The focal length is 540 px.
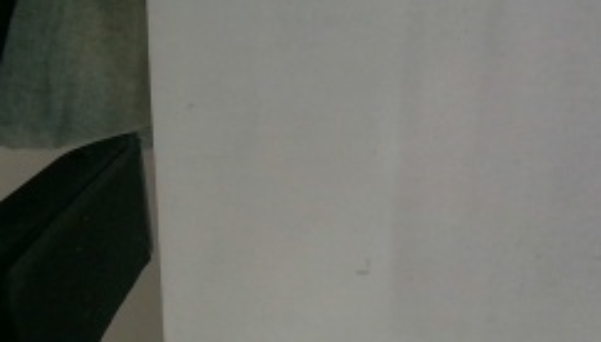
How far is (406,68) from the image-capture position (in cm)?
22.4

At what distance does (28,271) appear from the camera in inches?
2.57

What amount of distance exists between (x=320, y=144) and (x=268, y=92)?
3.3 cm

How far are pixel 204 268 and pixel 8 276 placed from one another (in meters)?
0.21

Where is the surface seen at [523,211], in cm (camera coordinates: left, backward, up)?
(-9.6, -22.6, -1.8)

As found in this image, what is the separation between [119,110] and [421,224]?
23.3 cm

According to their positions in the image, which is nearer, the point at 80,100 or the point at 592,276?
the point at 592,276

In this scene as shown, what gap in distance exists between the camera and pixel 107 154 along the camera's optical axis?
90mm

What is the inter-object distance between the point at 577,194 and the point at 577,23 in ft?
0.23

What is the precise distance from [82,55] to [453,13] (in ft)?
0.83

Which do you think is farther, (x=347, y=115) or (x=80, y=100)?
(x=80, y=100)

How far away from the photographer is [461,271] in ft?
0.78

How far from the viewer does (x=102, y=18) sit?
1.166 ft

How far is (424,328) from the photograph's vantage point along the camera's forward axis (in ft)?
0.82

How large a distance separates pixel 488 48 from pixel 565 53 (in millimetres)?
31

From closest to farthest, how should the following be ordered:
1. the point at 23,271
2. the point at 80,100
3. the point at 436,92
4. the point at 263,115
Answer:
the point at 23,271 < the point at 436,92 < the point at 263,115 < the point at 80,100

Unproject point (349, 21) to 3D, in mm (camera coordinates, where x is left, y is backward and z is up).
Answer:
(-22, -226, 64)

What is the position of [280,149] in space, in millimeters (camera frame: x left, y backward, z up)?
(8, -246, 10)

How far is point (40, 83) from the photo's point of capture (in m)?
0.37

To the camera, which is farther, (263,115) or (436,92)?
(263,115)

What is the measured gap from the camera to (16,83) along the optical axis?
37.1cm

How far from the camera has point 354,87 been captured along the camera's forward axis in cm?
23.2

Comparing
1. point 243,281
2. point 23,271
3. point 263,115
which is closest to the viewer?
point 23,271
